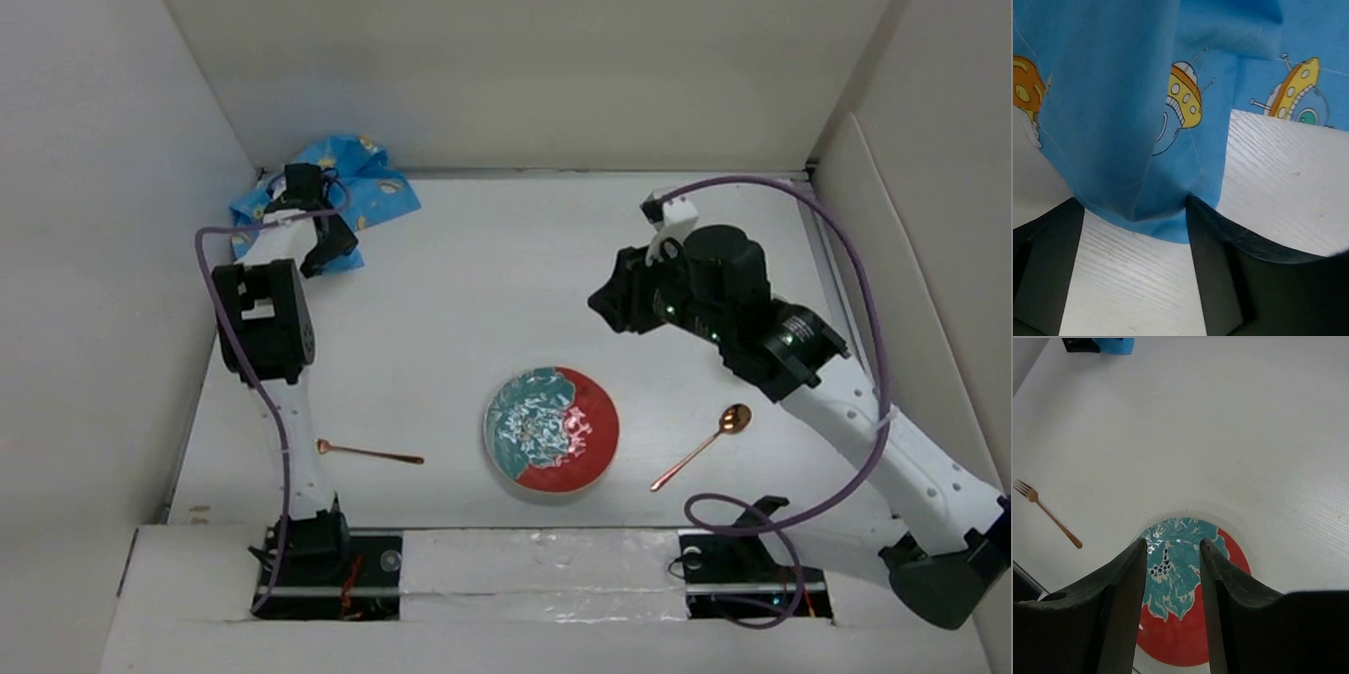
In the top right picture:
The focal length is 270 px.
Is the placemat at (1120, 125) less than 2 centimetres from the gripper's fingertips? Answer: No.
